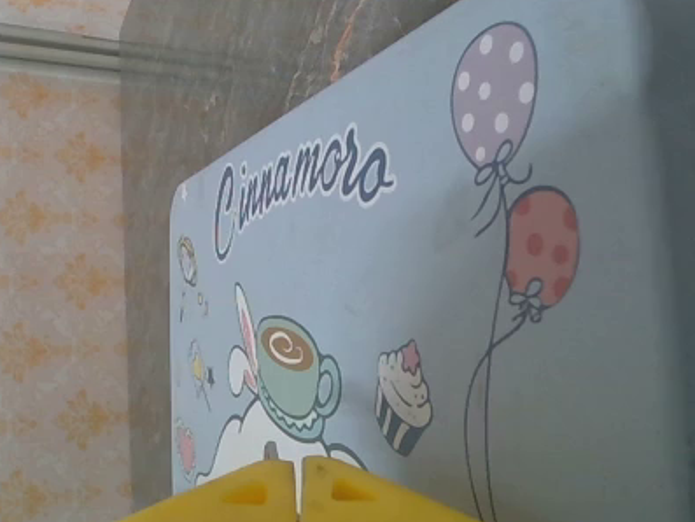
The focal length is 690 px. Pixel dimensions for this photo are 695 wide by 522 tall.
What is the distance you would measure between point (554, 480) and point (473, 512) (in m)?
0.01

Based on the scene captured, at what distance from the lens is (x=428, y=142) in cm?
9.6

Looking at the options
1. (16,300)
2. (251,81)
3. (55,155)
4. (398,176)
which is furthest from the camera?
(55,155)

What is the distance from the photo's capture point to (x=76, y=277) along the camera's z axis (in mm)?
711

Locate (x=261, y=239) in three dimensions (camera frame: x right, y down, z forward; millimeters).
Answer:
(-18, -5, 143)

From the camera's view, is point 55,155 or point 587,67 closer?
point 587,67

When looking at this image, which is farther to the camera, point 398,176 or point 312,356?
point 312,356

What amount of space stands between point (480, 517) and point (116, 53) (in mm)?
773

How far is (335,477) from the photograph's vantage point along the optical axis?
0.09 metres

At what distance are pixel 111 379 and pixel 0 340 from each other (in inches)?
4.57

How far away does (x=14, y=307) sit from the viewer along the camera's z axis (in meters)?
0.68

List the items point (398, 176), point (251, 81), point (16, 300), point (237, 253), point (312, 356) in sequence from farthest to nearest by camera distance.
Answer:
point (16, 300), point (251, 81), point (237, 253), point (312, 356), point (398, 176)

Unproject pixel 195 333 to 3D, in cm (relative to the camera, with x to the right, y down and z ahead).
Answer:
(-4.0, 1.9, 17.8)

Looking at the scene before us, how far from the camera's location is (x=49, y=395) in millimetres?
674

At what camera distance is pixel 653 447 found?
67mm

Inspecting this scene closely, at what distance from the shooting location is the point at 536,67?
7.9 cm

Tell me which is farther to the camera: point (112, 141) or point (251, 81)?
point (112, 141)

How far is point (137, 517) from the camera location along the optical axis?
2.91 inches

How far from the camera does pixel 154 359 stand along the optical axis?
1.790 feet

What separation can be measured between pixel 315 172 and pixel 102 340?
64.7 centimetres

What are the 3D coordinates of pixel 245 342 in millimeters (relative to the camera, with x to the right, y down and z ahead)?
(-22, 18, 149)

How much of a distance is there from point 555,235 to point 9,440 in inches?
27.28
